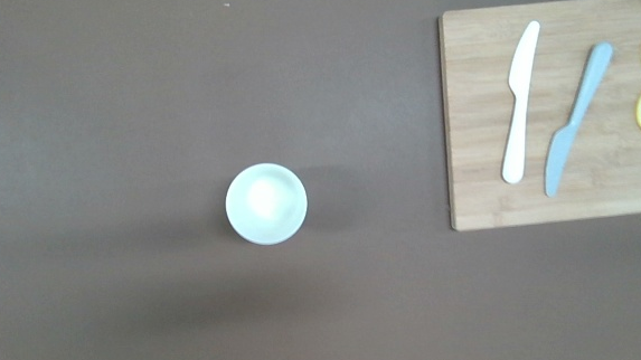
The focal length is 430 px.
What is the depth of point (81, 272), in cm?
49.1
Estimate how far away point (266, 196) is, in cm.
43.3
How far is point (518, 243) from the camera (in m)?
0.51
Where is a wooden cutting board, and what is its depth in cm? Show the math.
Pixel: (558, 115)
Edges: (556, 1), (576, 219)
Span in pixels = sqrt((576 - 556)^2 + (219 - 1)^2) = 219 px
Physical span: about 24.1 cm
Depth = focal length * physical span / span in pixels = 430 * 24.1 / 219 = 47.3 cm
